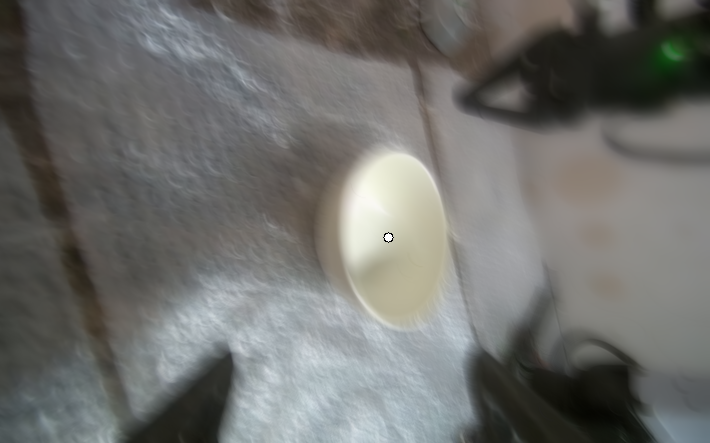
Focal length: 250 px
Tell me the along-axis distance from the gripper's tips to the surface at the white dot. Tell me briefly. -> Approximately 13.7 centimeters.
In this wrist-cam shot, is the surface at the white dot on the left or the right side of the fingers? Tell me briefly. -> Right, no doubt.
